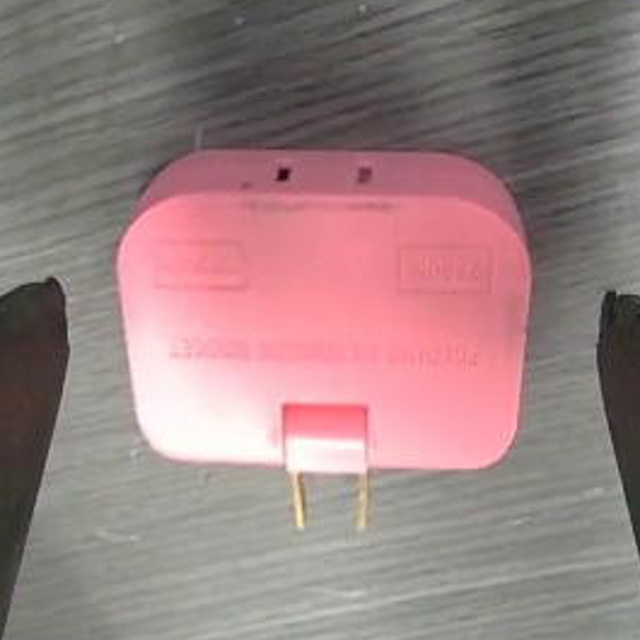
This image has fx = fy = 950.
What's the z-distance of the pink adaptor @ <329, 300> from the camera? Approximately 14.9 cm
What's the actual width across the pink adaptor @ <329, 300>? Approximately 6.4 cm
